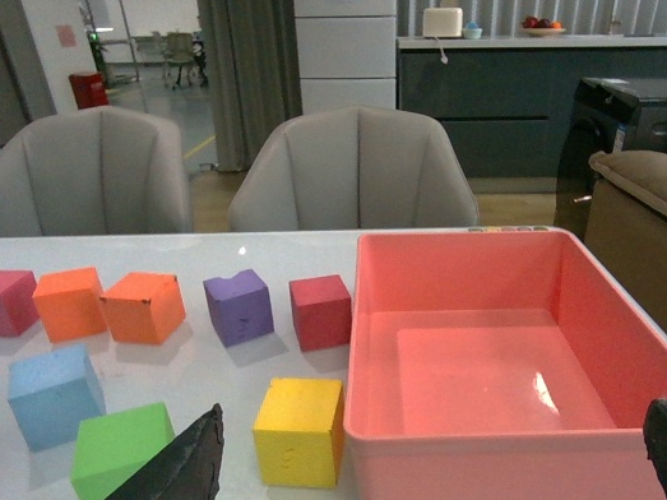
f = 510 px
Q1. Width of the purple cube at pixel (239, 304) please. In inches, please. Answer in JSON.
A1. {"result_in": 2.6}

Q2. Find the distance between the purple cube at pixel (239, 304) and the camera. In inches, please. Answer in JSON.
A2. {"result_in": 21.9}

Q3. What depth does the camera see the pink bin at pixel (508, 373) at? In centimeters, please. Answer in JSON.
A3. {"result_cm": 52.4}

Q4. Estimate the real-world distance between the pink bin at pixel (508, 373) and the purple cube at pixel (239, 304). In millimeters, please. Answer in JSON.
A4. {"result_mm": 296}

